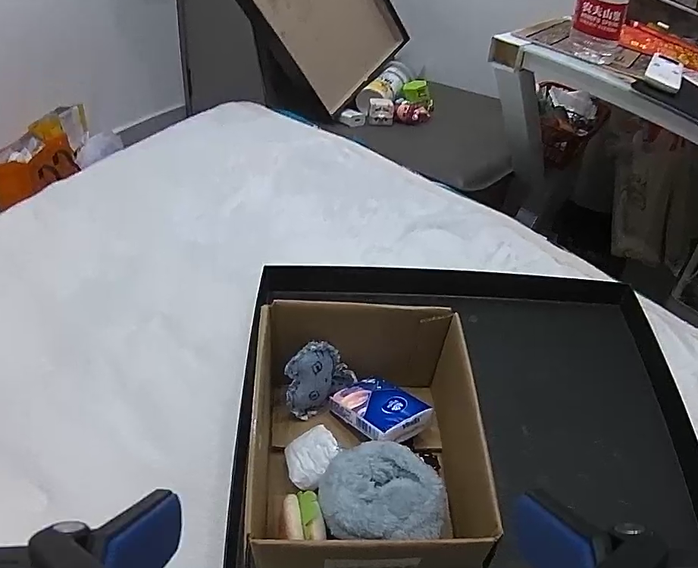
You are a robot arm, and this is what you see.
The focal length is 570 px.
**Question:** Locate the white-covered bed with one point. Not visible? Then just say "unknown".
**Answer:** <70, 312>

